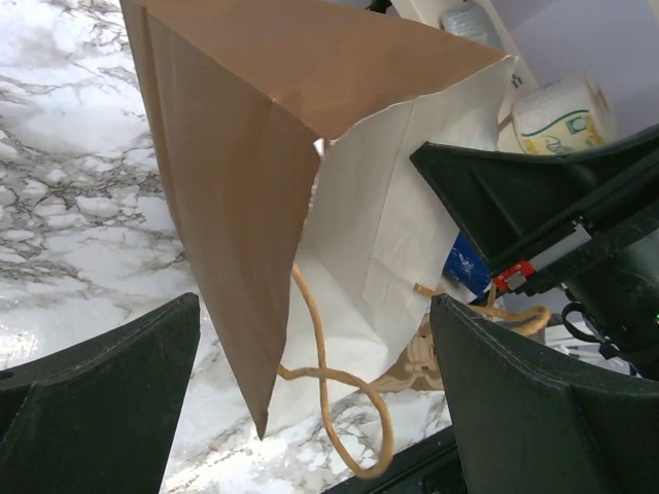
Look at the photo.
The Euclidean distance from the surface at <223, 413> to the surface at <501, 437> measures 0.42m.
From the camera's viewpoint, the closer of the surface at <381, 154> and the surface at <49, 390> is the surface at <49, 390>.
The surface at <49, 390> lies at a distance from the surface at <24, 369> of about 0.02m.
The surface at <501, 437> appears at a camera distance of 0.09m.
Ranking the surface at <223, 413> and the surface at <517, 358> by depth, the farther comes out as the surface at <223, 413>.
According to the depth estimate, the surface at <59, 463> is 0.07m from the camera.
